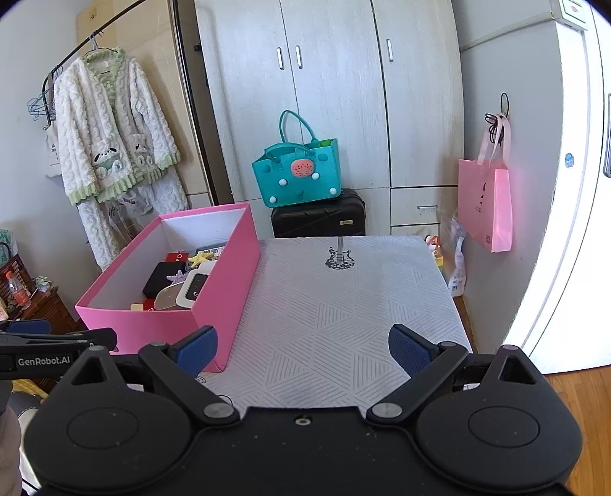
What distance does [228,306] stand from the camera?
1.228ft

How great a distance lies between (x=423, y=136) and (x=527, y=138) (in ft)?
1.773

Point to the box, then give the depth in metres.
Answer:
(225,282), 0.372 metres

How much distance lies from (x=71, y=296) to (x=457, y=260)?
6.836 ft

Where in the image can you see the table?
[343, 305]

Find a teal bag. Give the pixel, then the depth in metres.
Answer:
[298,171], 0.983 metres

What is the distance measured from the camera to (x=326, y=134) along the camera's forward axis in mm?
1086

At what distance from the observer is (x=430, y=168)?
1.120 m

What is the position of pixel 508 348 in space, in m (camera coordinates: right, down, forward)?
(0.072, 0.030, 0.077)

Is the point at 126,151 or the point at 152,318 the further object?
the point at 126,151

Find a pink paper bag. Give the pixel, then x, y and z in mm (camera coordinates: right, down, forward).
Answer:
(487, 202), at (595, -201, 761)

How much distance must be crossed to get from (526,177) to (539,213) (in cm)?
12.2

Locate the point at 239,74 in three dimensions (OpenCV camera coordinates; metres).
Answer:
(-0.260, -0.777, 0.955)

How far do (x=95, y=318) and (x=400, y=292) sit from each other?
444 mm

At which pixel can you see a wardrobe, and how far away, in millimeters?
[335,95], 987 millimeters

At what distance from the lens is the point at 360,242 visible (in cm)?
55.6

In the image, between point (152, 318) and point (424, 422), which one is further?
point (152, 318)

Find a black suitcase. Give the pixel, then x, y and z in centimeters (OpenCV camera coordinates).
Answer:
[319,219], at (6.2, -16.7, 105.8)

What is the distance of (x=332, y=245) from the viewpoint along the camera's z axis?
562 mm

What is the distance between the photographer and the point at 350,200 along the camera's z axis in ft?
3.496

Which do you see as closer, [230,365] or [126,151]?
[230,365]

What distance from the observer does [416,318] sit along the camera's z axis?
0.375 metres

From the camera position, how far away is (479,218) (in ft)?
2.715
